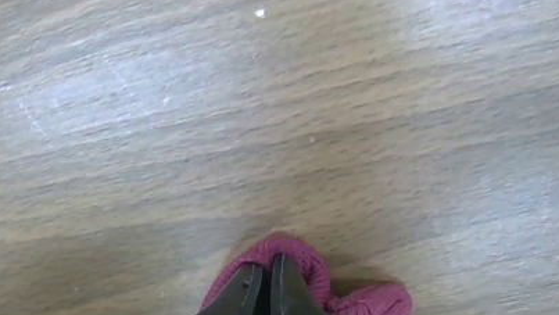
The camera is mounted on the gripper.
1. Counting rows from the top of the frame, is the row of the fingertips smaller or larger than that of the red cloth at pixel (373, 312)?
smaller
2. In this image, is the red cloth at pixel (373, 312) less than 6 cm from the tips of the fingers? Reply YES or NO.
YES
